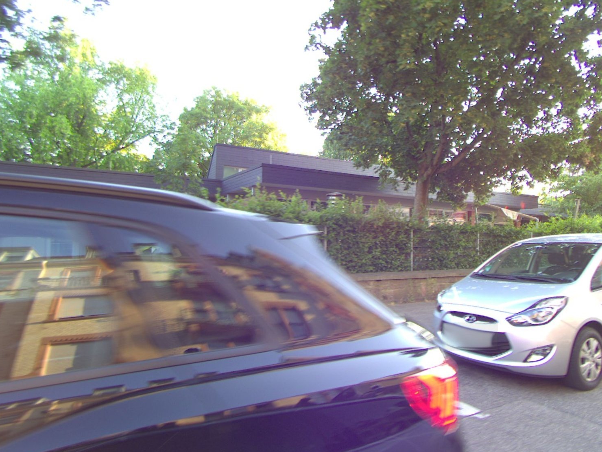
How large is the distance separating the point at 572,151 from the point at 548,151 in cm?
65

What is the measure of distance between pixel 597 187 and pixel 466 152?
13.6 m

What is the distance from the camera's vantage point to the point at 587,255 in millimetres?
4390

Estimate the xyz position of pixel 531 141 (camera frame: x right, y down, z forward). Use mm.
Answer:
(7396, -2471, 11861)

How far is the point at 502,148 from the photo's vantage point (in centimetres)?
1055

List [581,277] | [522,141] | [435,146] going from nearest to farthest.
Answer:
[581,277]
[435,146]
[522,141]

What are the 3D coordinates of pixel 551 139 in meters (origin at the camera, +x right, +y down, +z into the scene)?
(7.59, -2.39, 11.23)

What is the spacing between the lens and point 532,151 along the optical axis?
1180cm

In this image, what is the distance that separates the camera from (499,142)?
35.3 ft

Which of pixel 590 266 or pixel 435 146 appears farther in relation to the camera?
pixel 435 146

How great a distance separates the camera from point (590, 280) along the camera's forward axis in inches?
173

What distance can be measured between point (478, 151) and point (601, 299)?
25.5 feet

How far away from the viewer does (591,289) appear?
414 centimetres

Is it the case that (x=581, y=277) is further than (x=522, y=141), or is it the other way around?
(x=522, y=141)

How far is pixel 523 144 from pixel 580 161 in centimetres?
380

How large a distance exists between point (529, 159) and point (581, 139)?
10.6ft

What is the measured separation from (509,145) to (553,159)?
3.99m

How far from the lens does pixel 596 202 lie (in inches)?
802

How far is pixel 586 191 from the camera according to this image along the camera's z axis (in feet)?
68.4

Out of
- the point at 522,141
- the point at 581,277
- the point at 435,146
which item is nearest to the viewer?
the point at 581,277

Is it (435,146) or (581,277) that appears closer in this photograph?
(581,277)

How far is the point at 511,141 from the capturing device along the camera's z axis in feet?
33.7

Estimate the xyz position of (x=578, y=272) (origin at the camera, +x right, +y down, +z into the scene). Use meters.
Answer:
(3.16, 0.49, 4.21)
